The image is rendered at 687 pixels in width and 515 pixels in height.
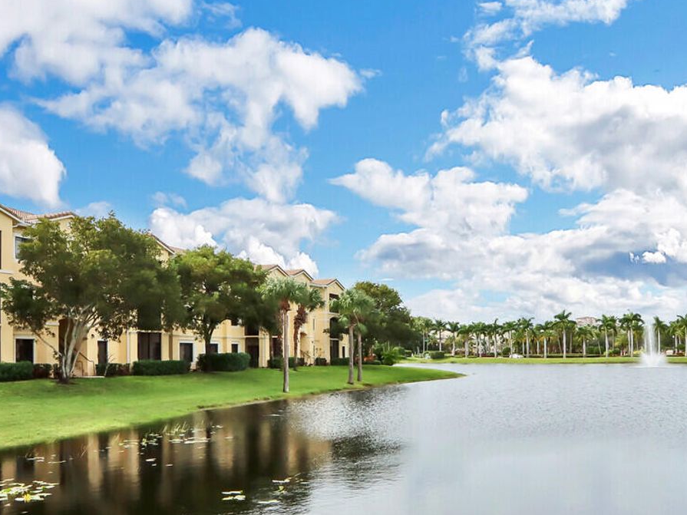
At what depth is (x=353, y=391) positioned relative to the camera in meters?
55.3

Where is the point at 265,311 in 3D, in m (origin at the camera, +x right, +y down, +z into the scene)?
(-8.02, 5.91, 67.76)

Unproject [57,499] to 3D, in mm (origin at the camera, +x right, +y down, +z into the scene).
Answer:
(-6580, 5600, 14724)

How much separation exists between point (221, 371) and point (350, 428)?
3669cm

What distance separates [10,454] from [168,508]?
10236 mm

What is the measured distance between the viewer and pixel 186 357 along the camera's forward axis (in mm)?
69469

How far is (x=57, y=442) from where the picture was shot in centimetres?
2399

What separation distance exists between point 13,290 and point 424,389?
33.1 meters

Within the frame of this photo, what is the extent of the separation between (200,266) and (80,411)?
29555mm

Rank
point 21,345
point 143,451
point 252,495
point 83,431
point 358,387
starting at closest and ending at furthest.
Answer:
point 252,495 < point 143,451 < point 83,431 < point 21,345 < point 358,387

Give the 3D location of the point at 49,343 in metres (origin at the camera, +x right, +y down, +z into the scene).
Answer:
(-20.84, 6.30, 46.76)

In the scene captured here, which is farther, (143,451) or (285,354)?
(285,354)

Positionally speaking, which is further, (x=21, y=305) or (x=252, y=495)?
(x=21, y=305)

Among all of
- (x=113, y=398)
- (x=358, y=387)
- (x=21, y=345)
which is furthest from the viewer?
(x=358, y=387)

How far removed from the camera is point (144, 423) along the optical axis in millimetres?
30094

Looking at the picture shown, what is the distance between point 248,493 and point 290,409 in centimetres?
2363

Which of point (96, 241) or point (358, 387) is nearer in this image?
point (96, 241)

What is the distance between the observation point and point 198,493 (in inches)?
604

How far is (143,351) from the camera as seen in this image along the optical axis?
2473 inches

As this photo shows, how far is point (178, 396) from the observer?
42.8 m

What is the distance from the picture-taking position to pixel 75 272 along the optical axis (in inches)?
1647

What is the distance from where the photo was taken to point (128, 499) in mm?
14690

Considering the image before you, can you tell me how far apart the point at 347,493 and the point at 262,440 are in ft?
34.0
